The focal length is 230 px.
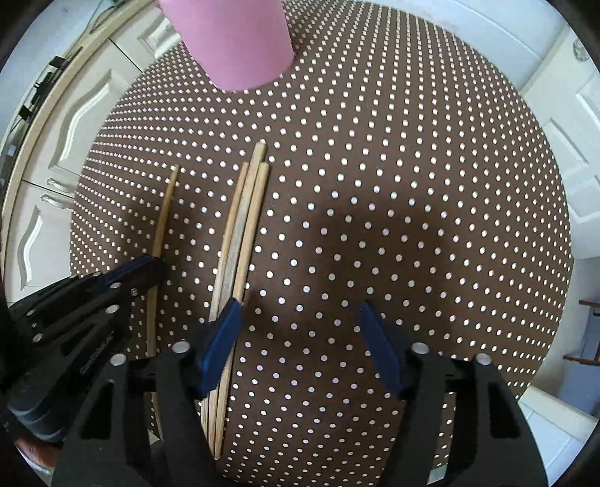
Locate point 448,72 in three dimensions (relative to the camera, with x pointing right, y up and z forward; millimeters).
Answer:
(136, 157, 132)

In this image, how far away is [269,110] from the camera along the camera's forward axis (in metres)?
0.146

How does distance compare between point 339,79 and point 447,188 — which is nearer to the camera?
point 447,188

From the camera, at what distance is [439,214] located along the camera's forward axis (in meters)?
0.121

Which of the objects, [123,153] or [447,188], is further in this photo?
[123,153]

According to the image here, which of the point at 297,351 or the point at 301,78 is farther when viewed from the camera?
the point at 301,78

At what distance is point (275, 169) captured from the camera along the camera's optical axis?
138 millimetres

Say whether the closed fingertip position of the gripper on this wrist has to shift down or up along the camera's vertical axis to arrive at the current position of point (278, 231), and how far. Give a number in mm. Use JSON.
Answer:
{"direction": "up", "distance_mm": 44}

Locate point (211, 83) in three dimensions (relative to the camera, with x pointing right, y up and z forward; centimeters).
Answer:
(-8.0, 14.6, 16.1)

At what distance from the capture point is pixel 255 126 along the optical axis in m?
0.147

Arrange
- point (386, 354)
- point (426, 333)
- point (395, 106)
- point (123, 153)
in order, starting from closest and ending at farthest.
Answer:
point (386, 354) < point (426, 333) < point (395, 106) < point (123, 153)

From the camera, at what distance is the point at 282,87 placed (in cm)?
14.8

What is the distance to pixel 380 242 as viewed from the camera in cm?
12.4

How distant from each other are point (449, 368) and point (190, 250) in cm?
15.3

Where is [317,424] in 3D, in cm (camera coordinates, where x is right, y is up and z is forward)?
(1.2, -11.5, 11.3)

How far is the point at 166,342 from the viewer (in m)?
0.133

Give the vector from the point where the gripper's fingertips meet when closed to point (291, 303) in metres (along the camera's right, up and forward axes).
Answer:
(-0.005, 0.003, -0.004)

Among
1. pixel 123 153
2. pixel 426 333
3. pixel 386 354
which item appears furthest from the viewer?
pixel 123 153

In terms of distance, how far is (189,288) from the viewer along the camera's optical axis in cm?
13.5

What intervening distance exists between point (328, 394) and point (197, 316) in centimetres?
9.5

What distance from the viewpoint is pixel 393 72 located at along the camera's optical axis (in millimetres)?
139

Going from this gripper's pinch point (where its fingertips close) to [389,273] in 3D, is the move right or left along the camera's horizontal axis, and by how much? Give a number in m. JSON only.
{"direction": "right", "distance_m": 0.049}

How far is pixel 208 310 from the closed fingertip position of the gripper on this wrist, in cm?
5.8

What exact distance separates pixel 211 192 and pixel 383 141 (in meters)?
0.119

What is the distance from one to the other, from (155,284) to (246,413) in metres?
0.106

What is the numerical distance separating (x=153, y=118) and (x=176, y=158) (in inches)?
2.87

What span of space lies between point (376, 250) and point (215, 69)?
0.176 m
